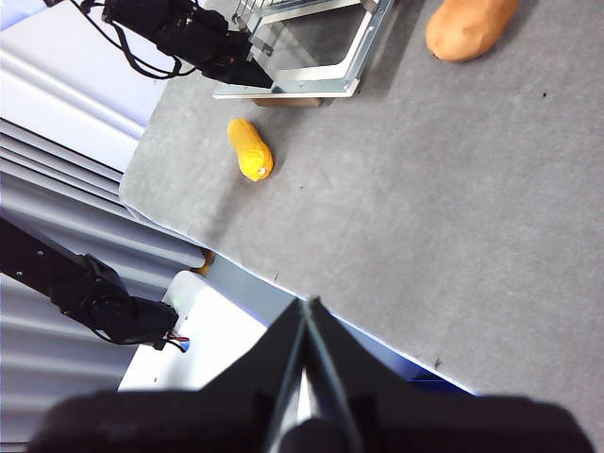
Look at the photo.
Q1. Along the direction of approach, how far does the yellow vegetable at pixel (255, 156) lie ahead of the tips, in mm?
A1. 438

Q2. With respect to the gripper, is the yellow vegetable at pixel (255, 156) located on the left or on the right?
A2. left

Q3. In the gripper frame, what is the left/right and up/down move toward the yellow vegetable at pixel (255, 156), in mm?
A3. 70 to the left / 45 down

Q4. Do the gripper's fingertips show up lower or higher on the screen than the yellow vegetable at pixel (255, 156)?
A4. lower

